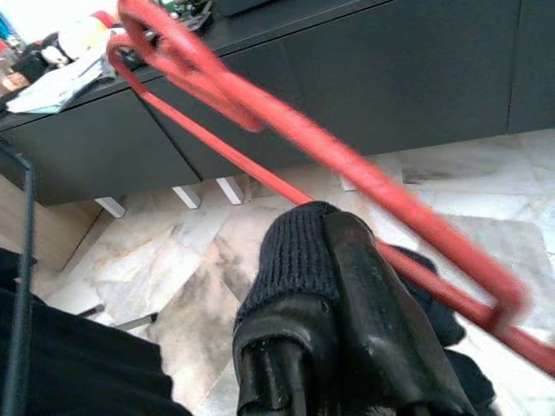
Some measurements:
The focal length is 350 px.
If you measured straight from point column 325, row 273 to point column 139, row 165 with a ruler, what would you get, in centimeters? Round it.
104 centimeters
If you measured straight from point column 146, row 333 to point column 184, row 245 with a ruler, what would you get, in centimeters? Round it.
29 centimeters
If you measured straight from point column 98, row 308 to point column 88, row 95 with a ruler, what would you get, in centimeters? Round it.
67 centimeters
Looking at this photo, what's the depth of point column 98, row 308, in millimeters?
1124 millimeters
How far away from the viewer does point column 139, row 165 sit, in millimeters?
1012 millimeters
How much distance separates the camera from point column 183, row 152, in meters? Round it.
0.93 meters
